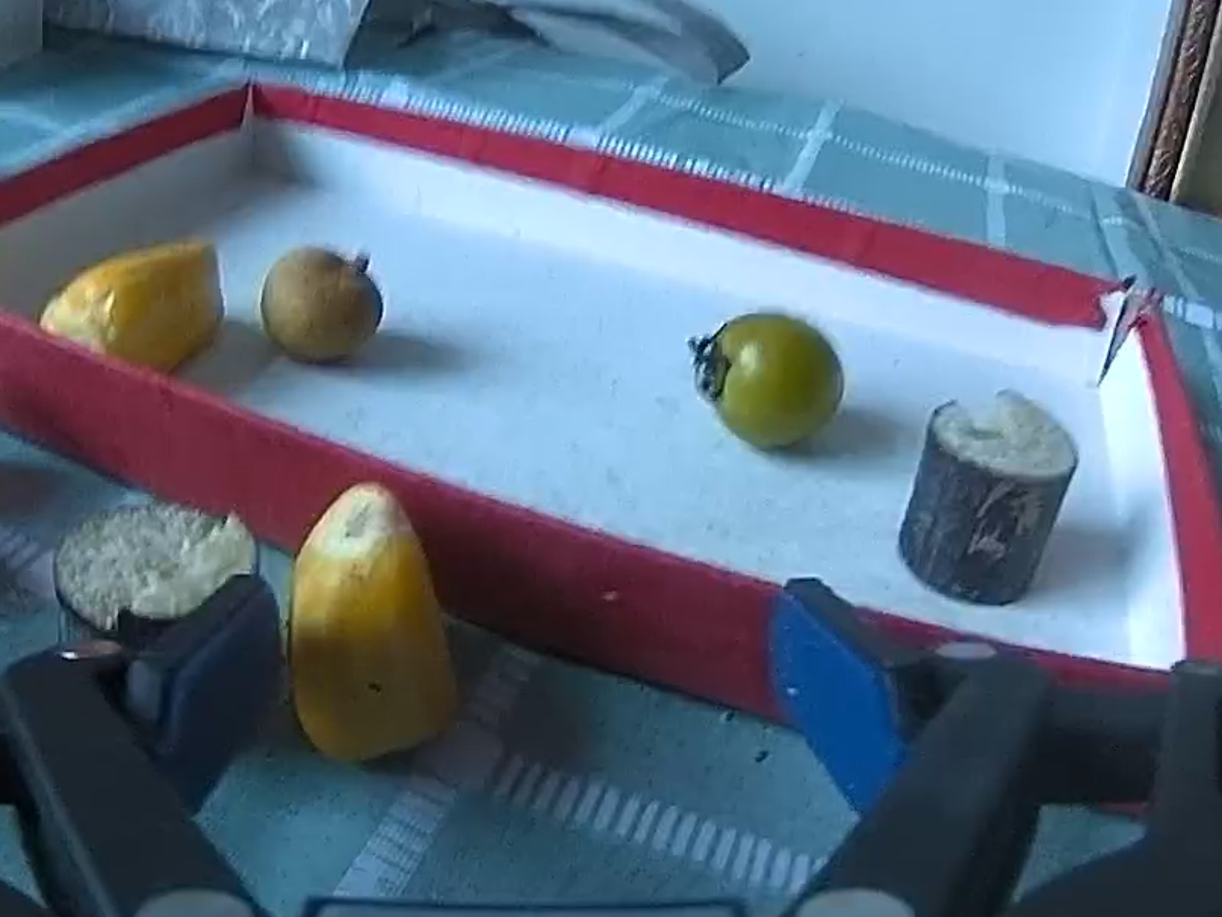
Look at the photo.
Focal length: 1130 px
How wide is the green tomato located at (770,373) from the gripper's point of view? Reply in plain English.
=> 3.2 centimetres or so.
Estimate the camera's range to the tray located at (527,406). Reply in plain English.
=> I'd estimate 28.4 centimetres.
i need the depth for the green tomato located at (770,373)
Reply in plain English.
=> Depth: 26.5 centimetres.
